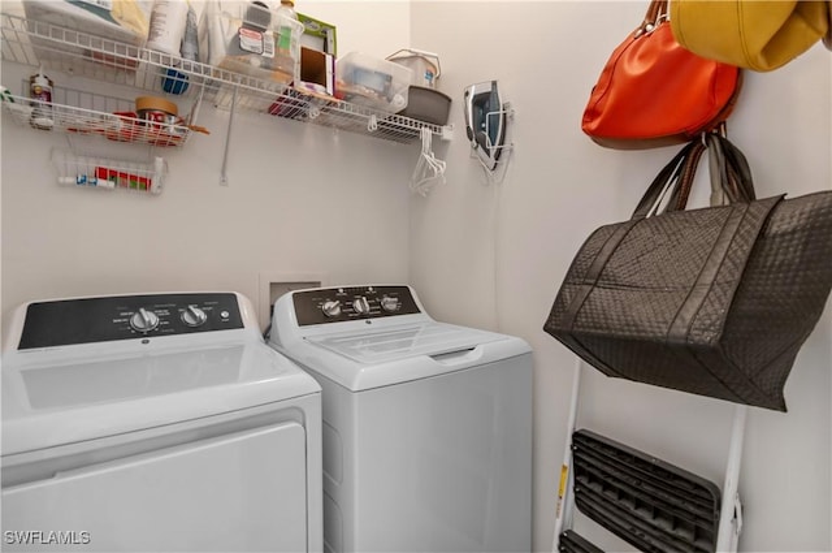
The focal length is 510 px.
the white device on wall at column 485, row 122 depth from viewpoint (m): 1.76
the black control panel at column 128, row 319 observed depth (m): 1.39
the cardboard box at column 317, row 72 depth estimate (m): 1.63
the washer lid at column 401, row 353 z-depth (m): 1.34
